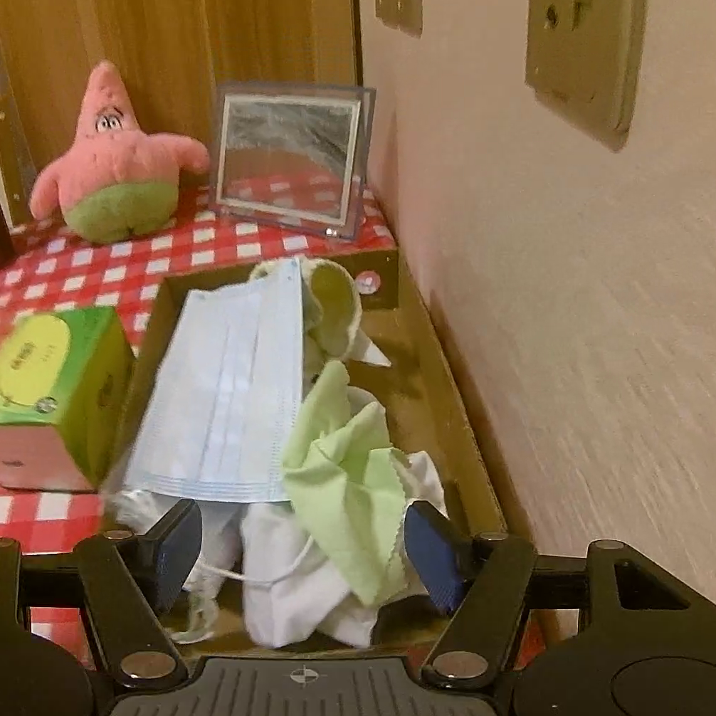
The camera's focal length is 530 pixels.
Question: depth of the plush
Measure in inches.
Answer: 23.7 inches.

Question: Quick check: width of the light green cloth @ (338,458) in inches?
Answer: 2.3 inches.

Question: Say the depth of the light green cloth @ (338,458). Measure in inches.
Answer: 10.8 inches.

